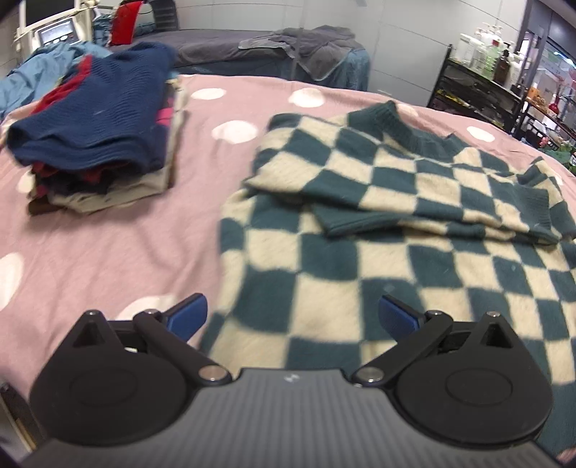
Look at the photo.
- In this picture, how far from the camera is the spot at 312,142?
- 30.3 cm
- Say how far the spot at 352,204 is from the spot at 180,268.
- 16.2 cm
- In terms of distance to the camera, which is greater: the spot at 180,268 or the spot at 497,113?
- The spot at 497,113
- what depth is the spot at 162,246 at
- 21.5 cm
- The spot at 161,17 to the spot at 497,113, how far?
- 216.6 cm
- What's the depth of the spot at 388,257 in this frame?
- 21.5 cm
